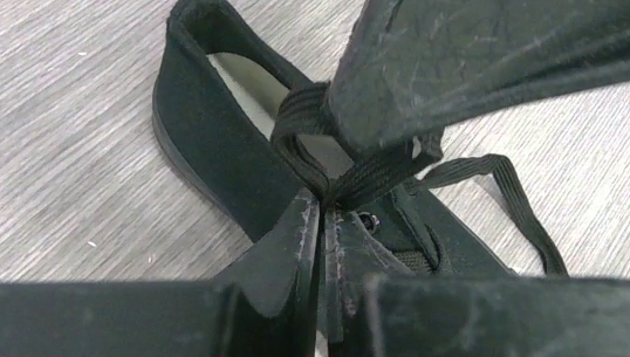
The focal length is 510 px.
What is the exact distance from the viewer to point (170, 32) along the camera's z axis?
0.575ft

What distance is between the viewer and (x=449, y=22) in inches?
2.94

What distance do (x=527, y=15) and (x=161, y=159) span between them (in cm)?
19.0

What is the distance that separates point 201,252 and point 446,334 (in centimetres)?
20.3

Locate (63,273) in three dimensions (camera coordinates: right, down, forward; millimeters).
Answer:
(-103, 38, 213)

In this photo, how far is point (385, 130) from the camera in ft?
0.28

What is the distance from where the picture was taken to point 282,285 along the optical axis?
8.2cm

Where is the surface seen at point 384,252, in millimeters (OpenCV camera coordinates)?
(13, 14, 98)

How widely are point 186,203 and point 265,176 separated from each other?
0.197 feet

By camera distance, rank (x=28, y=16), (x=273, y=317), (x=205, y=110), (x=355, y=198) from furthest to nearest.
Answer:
(x=28, y=16), (x=205, y=110), (x=355, y=198), (x=273, y=317)

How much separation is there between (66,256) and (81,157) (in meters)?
0.04

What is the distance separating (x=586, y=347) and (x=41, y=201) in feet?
0.75

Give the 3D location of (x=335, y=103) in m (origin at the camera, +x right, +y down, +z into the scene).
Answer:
(0.004, -0.013, 0.087)

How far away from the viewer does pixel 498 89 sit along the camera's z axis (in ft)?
0.26

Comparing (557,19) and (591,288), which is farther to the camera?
(557,19)

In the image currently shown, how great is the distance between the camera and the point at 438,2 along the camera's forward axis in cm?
7.4

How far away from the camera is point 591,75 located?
7.0cm

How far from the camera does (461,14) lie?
0.242 feet

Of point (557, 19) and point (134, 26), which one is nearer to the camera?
point (557, 19)

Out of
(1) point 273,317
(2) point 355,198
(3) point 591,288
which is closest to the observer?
(3) point 591,288

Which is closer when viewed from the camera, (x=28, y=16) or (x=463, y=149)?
(x=28, y=16)

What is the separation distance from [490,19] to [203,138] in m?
0.14

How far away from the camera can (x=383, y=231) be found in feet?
0.60
